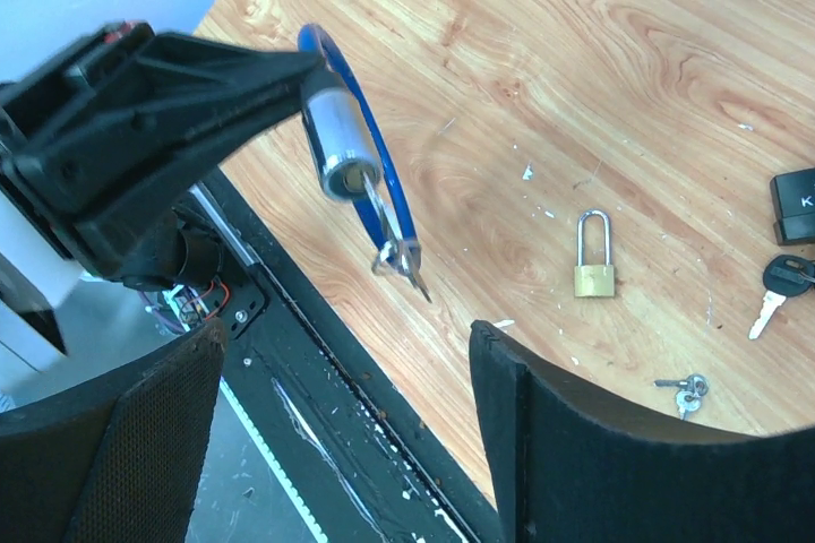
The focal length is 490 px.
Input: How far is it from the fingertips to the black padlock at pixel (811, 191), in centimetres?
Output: The black padlock at pixel (811, 191) is 35.7 cm away.
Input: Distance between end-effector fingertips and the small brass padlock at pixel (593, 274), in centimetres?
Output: The small brass padlock at pixel (593, 274) is 30.4 cm away.
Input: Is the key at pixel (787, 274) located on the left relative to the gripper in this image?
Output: nope
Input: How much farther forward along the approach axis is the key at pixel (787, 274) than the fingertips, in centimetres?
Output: It's 13.4 cm.
